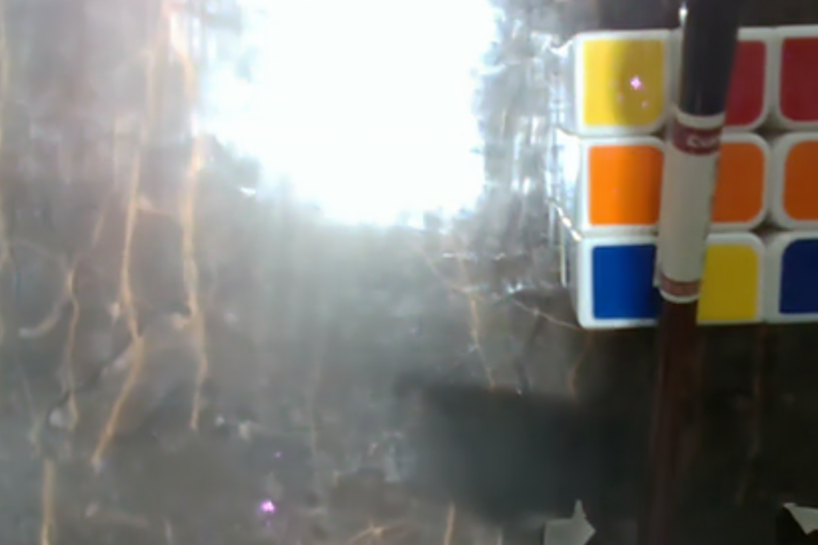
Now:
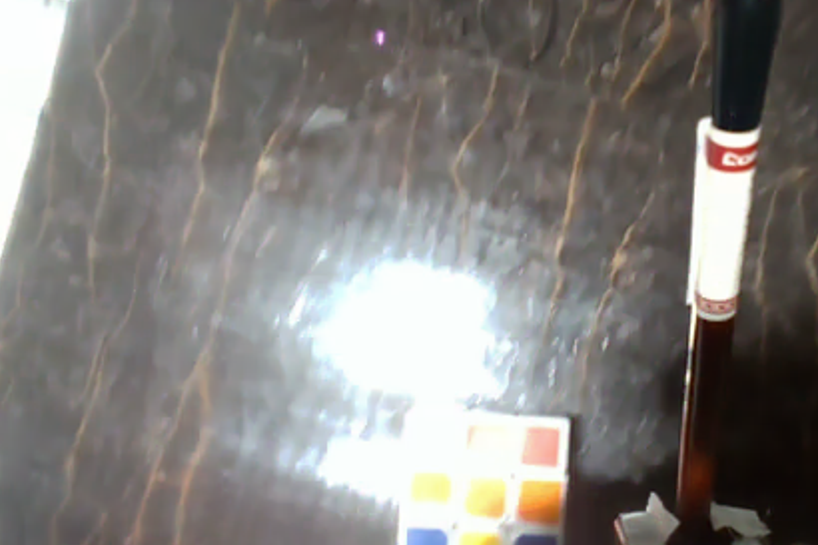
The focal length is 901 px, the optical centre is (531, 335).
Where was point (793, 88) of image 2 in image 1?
out of view
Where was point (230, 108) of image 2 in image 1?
out of view
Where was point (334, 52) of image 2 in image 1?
out of view
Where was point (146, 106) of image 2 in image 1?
out of view
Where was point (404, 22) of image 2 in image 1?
out of view
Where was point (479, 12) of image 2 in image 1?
out of view
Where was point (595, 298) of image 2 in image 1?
out of view
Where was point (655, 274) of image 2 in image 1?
out of view
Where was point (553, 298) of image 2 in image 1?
out of view
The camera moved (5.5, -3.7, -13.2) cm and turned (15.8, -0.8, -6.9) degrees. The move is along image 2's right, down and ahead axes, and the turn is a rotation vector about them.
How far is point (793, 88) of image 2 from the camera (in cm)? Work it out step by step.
Same point in image 1: out of view, so can't triangulate
Estimated depth: about 35.7 cm
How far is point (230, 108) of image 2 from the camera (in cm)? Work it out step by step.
Same point in image 1: out of view, so can't triangulate
Estimated depth: about 35.3 cm
